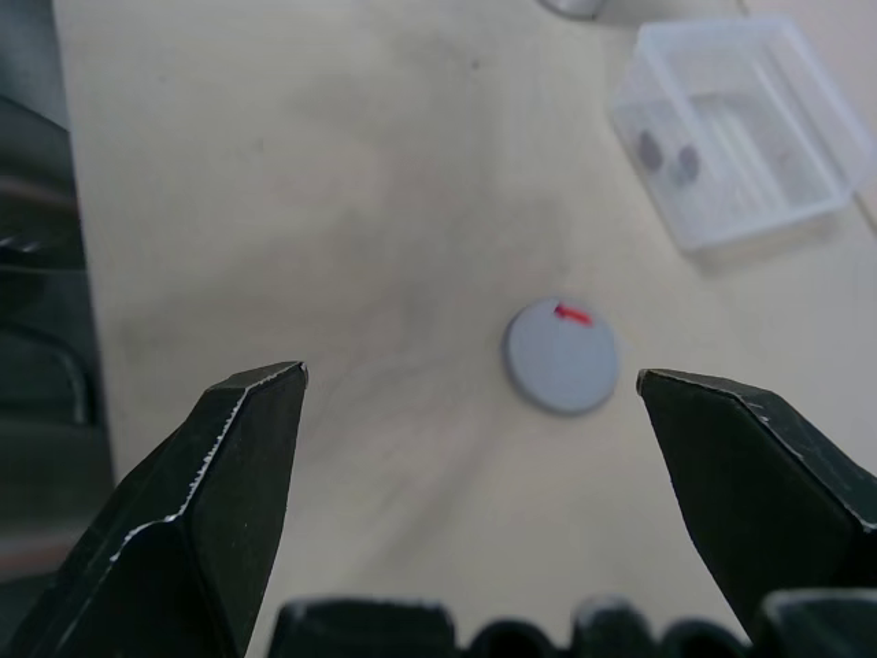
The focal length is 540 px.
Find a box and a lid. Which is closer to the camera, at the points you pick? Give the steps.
Box: pixel (733, 129), depth: about 30.8 cm
Lid: pixel (561, 355), depth: about 22.6 cm
Comparison: 22.6 < 30.8
Closer to the camera: lid
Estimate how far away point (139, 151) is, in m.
0.205
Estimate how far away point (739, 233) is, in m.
0.267
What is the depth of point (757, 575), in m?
0.071
